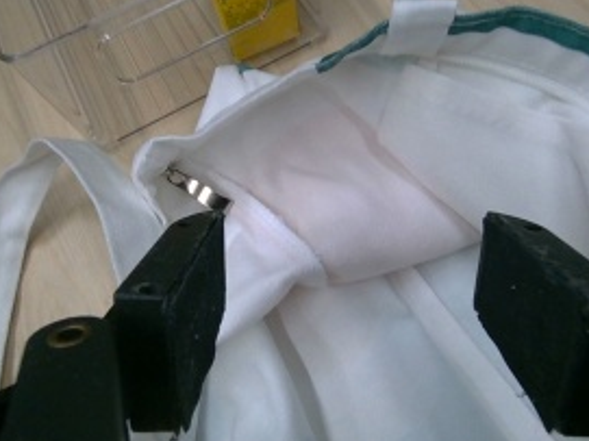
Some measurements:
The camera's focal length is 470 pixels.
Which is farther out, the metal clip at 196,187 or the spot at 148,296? the metal clip at 196,187
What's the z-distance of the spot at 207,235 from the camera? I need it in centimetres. 8.9 cm
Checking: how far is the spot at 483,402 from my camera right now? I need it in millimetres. 194 mm
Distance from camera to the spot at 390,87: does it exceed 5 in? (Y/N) Y
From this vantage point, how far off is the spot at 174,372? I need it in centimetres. 7.1 cm
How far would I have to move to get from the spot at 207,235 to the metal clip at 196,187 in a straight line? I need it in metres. 0.133 m
